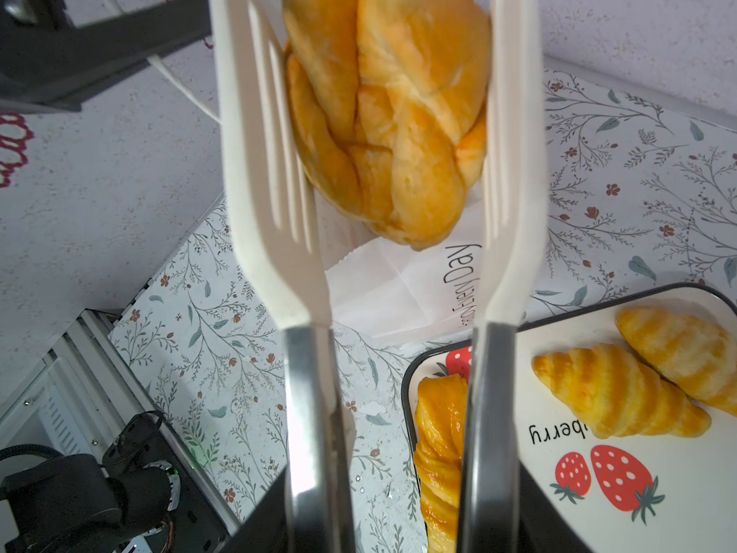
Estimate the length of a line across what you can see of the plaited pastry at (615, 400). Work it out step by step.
True size ≈ 7.6 cm
Edge pixels: (592, 432), (642, 364)
Size in pixels = √((642 - 592)² + (432 - 364)²) = 84 px
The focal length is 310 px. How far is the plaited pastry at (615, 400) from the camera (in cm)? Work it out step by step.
Distance = focal length × true size / size in pixels = 310 × 7.6 / 84 = 28.0 cm
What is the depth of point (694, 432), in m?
0.280
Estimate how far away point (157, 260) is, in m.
0.556
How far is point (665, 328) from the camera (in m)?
0.297
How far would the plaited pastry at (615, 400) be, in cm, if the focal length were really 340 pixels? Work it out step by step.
Distance = focal length × true size / size in pixels = 340 × 7.6 / 84 = 30.8 cm
